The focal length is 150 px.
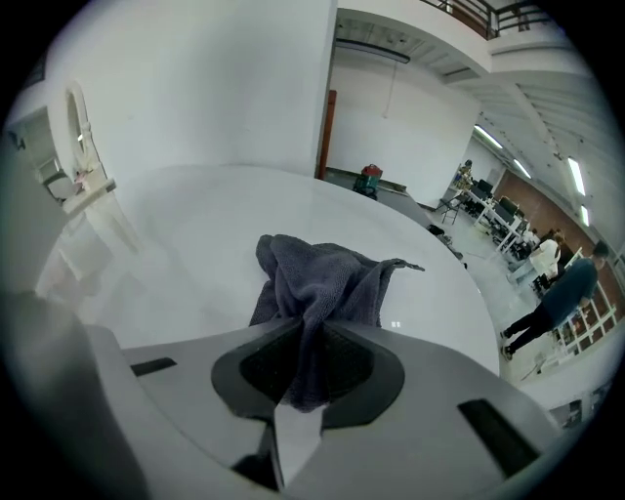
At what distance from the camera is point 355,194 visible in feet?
1.00

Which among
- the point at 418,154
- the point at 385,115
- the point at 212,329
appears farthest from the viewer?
the point at 418,154

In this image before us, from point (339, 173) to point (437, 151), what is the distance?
82.47 inches

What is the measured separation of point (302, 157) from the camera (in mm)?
365

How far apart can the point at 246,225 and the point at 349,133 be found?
9.812ft

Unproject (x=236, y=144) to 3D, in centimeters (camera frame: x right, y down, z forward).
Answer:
(-22.4, -29.8, 34.9)

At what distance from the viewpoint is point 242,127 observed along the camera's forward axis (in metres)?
0.32

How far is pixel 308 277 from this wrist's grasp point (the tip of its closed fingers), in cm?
3.0

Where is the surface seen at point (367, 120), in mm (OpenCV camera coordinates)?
(947, -2225, 2050)

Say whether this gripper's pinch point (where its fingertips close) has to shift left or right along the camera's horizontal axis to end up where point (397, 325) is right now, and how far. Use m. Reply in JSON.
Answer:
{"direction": "right", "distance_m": 0.085}

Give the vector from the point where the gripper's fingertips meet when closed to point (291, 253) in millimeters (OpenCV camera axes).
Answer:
(-13, -47, 24)

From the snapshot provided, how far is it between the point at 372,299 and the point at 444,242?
1977 mm

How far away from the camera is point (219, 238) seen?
0.17 metres

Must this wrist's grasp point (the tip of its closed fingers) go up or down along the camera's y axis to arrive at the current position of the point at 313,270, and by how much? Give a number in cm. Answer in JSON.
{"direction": "up", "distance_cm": 3.3}

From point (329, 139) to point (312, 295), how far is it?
6.203 feet

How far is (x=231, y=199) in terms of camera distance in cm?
23.4

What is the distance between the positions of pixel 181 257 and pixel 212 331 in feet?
0.33

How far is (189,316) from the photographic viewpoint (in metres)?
0.10

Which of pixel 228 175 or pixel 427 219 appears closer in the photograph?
pixel 228 175

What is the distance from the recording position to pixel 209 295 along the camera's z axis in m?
0.12

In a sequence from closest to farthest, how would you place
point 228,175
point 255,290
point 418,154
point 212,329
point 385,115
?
point 212,329 < point 255,290 < point 228,175 < point 385,115 < point 418,154

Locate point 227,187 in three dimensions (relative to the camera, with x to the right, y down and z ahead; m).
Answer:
(-0.180, -0.124, 0.269)

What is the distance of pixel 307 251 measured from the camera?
131 mm

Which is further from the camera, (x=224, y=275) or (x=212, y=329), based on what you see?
(x=224, y=275)

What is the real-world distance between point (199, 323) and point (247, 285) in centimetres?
5.4

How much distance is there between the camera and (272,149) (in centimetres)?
35.8
